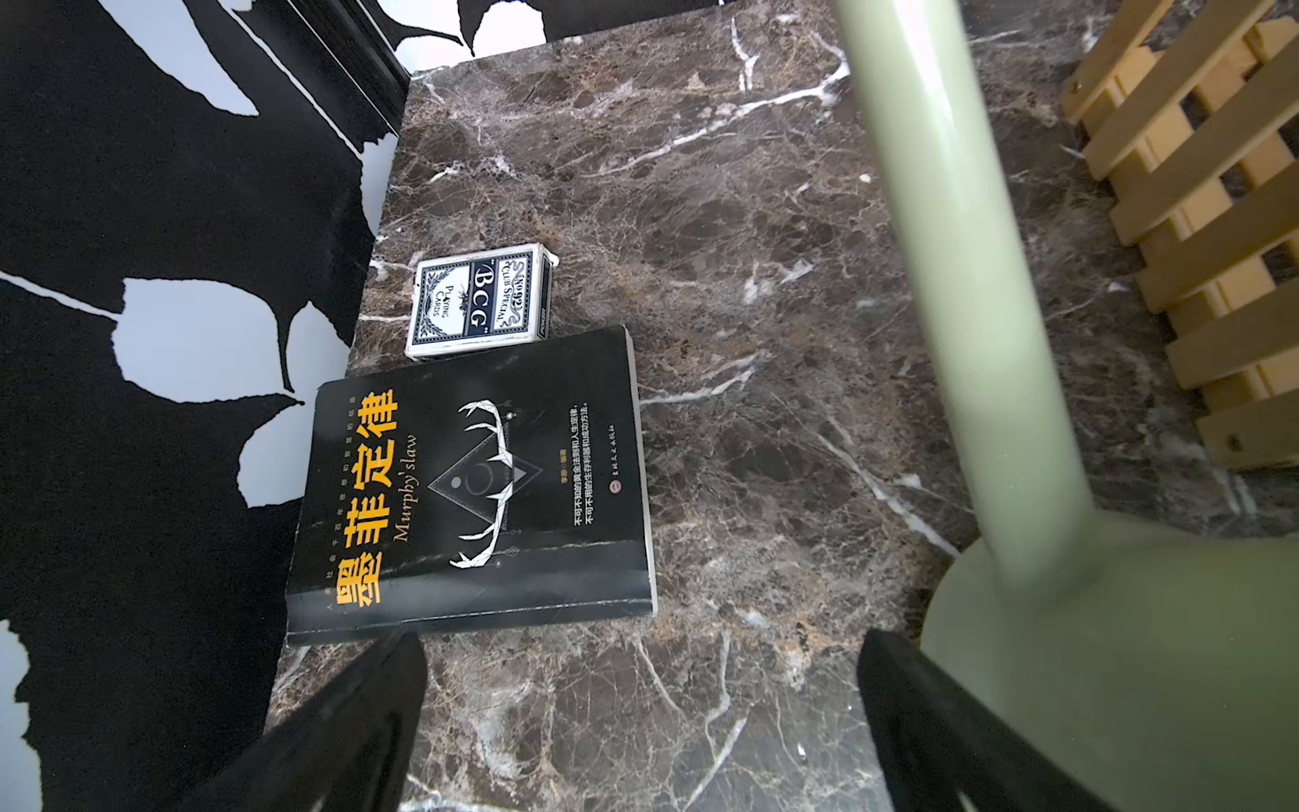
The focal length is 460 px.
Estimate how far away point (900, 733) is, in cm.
8.6
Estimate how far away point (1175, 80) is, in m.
0.204
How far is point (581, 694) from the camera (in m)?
0.226
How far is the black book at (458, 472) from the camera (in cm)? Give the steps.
True span: about 14.8 cm
Edge pixels: (448, 358), (473, 628)
Apparent span = sqrt((473 - 448)^2 + (628 - 358)^2) = 271 px
Distance = focal length * true span / apparent span = 460 * 14.8 / 271 = 25.1 cm
